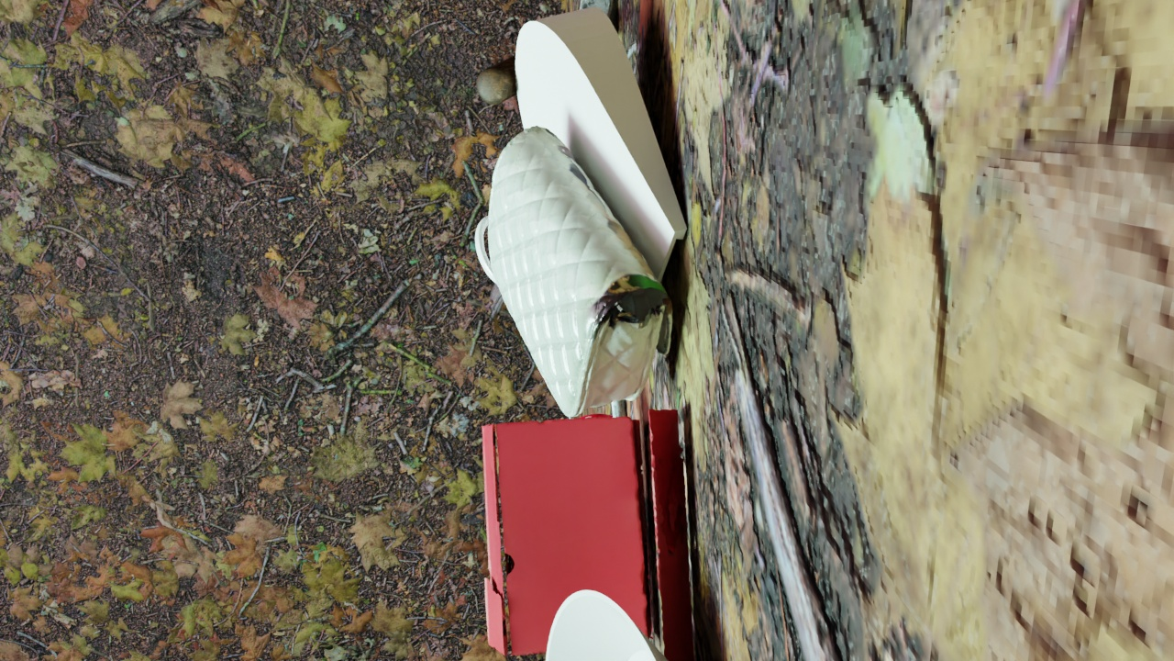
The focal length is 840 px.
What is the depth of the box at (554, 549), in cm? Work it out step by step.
Opposite edges: (542, 421), (542, 653)
Real size ≈ 24.5 cm
Apparent size = 653 - 421 = 232 px
Distance from the camera = focal length * real size / apparent size = 840 * 24.5 / 232 = 88.7 cm
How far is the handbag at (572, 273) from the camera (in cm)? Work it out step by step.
Opposite edges: (504, 148), (638, 394)
Real size ≈ 20.8 cm
Apparent size = sqrt((638 - 504)^2 + (394 - 148)^2) = 280 px
Distance from the camera = focal length * real size / apparent size = 840 * 20.8 / 280 = 62.4 cm
